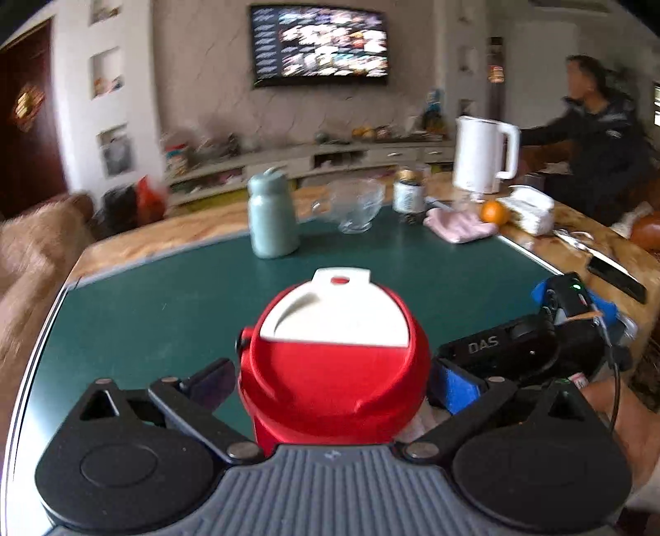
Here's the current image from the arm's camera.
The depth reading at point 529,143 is 52.0in.
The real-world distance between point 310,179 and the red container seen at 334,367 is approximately 81.9in.
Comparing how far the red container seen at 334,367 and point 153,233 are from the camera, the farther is point 153,233.
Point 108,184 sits 64.4in from the camera.
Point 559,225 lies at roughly 24.9in from the camera.
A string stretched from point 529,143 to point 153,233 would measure 71.4in.
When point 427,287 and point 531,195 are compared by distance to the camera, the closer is point 427,287.
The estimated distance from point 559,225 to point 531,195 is 5.8in.
